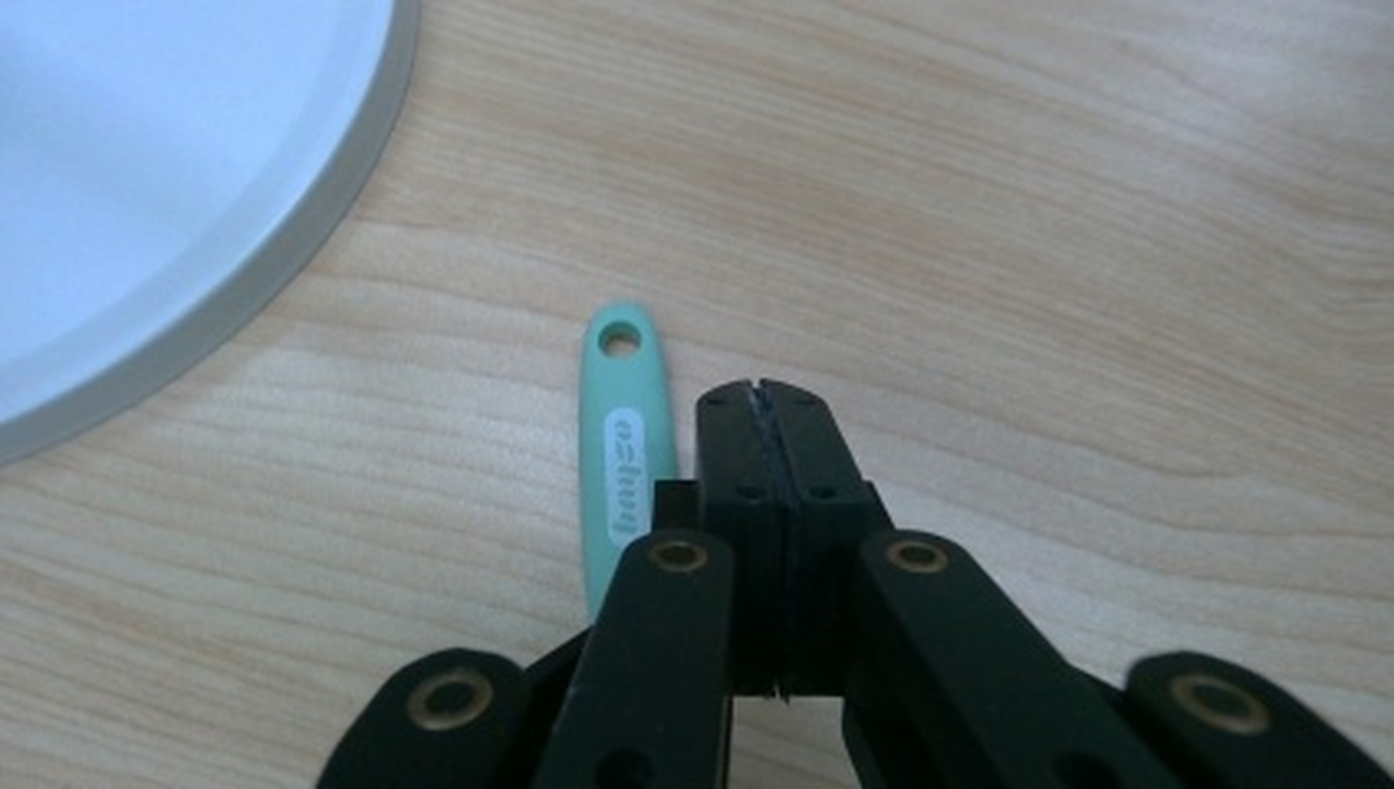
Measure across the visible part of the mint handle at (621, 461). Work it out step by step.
True size ≈ 1.7 cm
Edges: (580, 461), (675, 461)
Size in pixels = 675 − 580 = 95 px
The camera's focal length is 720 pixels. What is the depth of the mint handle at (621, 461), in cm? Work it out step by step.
Depth = focal length × true size ÷ size in pixels = 720 × 1.7 ÷ 95 = 12.9 cm
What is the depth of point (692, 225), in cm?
15.0
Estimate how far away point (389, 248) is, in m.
0.149
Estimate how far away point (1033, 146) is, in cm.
15.5
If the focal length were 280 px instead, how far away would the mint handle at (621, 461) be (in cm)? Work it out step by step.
Depth = focal length × true size ÷ size in pixels = 280 × 1.7 ÷ 95 = 5.0 cm
